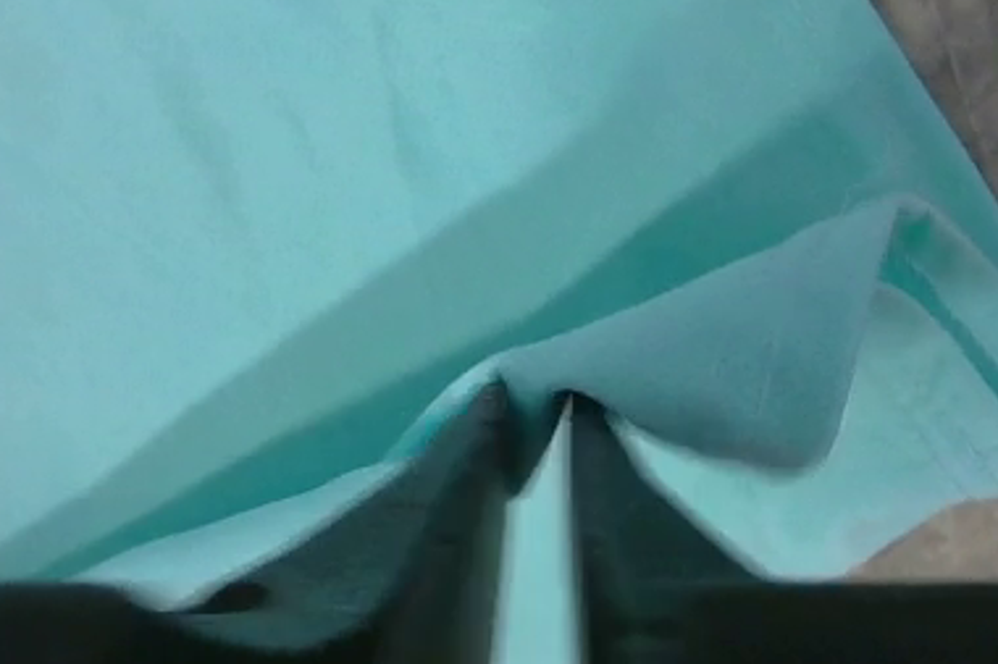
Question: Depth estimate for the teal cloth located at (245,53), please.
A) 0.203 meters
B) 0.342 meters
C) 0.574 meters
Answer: A)

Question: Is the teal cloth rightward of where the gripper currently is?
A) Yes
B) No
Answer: B)

